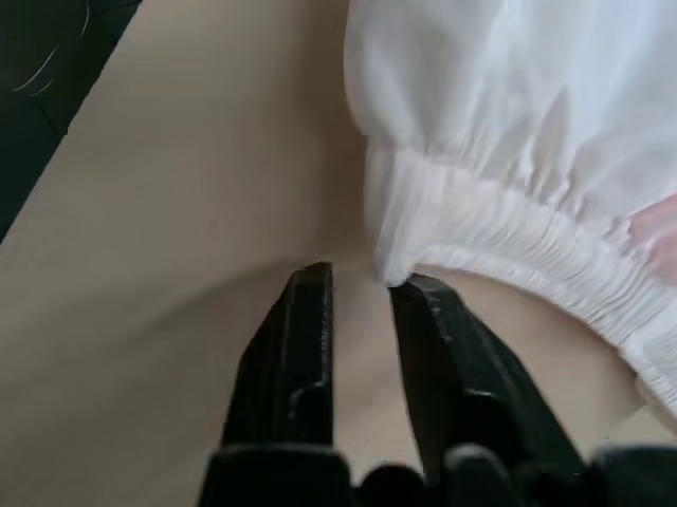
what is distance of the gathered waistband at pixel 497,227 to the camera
9.4 centimetres
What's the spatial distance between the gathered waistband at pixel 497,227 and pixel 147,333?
8.6 centimetres
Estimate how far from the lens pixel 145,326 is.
10.1 centimetres
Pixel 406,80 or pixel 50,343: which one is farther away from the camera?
Pixel 50,343
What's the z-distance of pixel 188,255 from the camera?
9.9 centimetres
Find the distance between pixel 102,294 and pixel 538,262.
10.4 centimetres
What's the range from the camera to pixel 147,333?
10.1 centimetres
